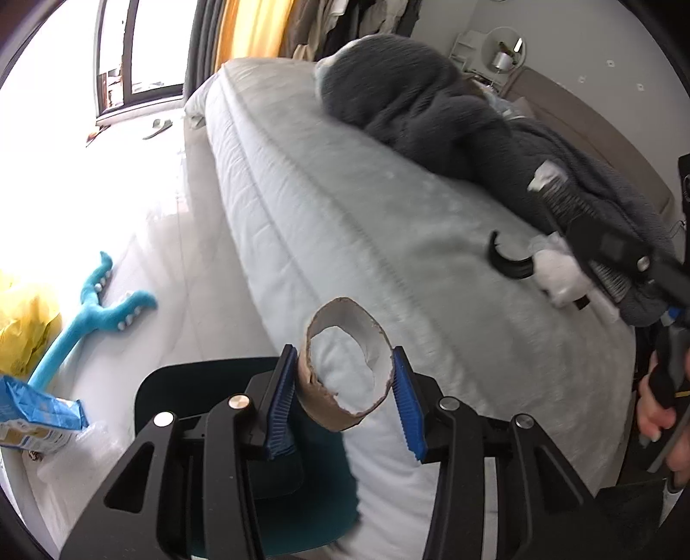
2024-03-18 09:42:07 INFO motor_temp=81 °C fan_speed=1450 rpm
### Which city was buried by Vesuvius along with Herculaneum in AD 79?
Pompeii was buried along with Herculaneum.

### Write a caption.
A gripper holding a cardboard ring in a bedroom.

### Give me the depth of the brown cardboard roll seen at <345, 371>.
8.1 inches

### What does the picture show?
A gripper holds a cardboard ring over a dark bin beside a pale bed, with a blue tentacle-like object on the shiny floor and another gripper at the right.

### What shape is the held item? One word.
Ring

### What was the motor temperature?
The motor temperature was 81 °C.

